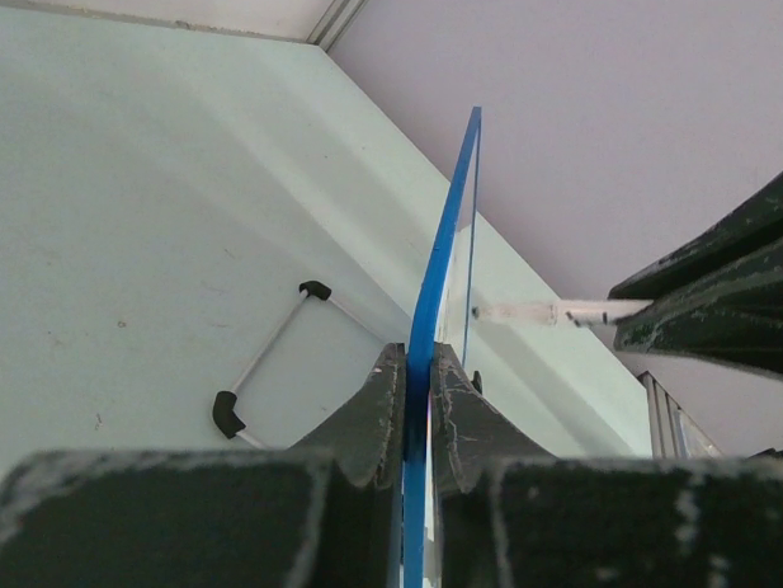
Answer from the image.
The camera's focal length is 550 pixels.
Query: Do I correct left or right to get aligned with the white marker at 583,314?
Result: right
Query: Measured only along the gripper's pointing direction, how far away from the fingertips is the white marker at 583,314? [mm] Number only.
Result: 39
